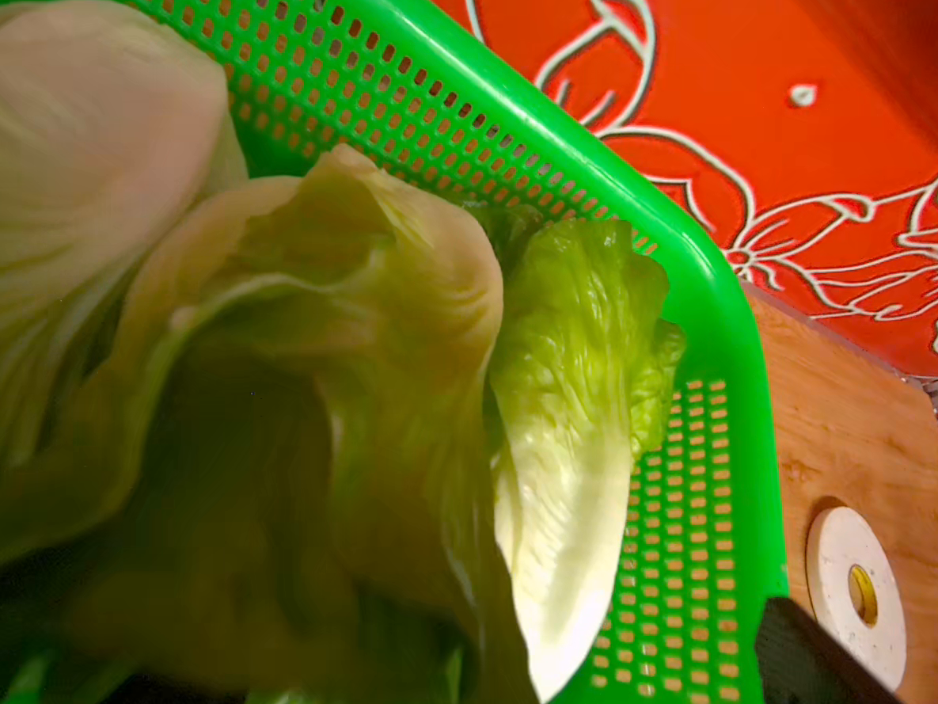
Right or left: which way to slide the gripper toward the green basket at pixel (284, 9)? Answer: Left.
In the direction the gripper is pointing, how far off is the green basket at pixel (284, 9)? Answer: 17.1 cm.
